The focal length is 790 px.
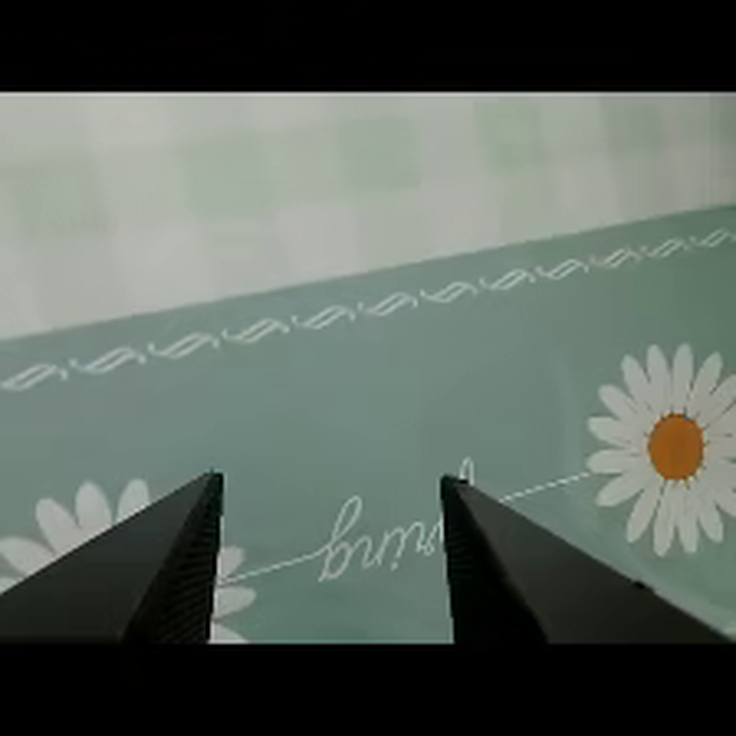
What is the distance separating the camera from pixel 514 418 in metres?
0.420

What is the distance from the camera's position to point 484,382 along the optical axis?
0.415 meters

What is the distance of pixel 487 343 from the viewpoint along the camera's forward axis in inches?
16.37

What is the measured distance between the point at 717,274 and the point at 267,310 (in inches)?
10.66

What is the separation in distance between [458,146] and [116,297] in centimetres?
19.1

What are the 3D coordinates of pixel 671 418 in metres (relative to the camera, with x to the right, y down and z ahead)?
(0.188, 0.022, 0.451)

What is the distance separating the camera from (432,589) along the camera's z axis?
40.3 centimetres

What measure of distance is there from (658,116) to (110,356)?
1.090 ft

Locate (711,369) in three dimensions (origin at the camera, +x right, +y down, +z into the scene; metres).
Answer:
(0.215, -0.007, 0.460)

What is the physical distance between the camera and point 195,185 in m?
0.369

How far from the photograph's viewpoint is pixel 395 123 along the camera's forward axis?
0.402 metres

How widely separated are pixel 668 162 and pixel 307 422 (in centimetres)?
26.0

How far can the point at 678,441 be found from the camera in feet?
1.483

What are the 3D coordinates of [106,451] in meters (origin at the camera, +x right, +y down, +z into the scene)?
(-0.106, 0.032, 0.355)

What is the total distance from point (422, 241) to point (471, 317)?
0.155 ft

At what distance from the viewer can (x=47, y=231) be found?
34.9cm

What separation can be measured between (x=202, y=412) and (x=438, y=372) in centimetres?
12.3

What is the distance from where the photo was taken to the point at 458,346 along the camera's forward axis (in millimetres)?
411
